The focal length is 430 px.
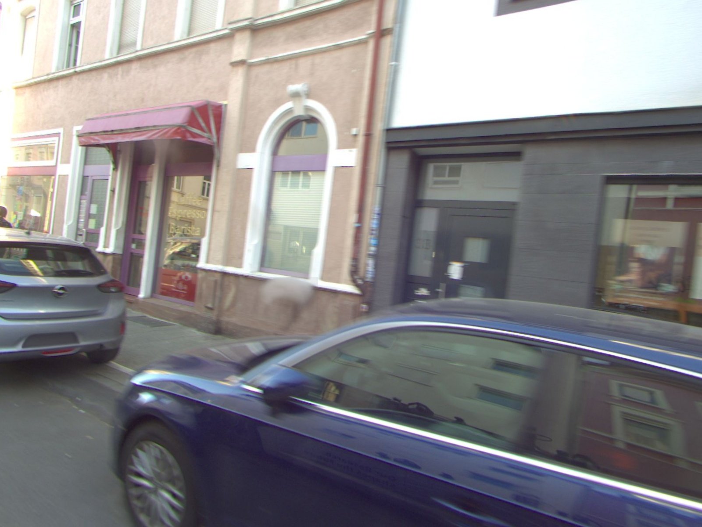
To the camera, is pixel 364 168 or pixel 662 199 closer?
pixel 662 199

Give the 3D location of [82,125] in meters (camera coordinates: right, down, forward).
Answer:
(-6.27, -3.09, 10.23)

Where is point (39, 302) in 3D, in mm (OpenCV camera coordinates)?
(-3010, 362, 4187)

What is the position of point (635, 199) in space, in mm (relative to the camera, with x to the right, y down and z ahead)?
(3022, -656, 4609)

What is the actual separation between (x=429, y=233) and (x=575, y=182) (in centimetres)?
185

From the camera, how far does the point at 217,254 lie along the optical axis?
7.44 metres

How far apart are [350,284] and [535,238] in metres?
2.45

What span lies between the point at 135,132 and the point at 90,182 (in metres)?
3.51

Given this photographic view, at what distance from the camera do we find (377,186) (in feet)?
19.1

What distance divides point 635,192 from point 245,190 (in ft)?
18.0

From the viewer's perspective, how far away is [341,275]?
6159 mm

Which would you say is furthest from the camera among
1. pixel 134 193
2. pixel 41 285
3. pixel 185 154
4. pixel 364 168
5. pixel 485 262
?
pixel 185 154

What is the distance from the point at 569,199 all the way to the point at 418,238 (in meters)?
1.94

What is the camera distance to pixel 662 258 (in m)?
4.31

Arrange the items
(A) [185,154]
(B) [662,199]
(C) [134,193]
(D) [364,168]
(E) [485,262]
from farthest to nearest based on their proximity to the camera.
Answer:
(A) [185,154] > (C) [134,193] > (D) [364,168] > (E) [485,262] > (B) [662,199]

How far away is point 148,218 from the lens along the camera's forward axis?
1000 cm

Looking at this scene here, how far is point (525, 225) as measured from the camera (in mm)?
4863

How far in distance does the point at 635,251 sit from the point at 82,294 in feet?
18.7

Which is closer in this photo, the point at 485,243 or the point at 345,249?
the point at 485,243

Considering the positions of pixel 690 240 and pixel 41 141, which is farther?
pixel 41 141

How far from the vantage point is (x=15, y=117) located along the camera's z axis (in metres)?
12.1

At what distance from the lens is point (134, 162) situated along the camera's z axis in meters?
9.43

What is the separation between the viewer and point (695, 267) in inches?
168
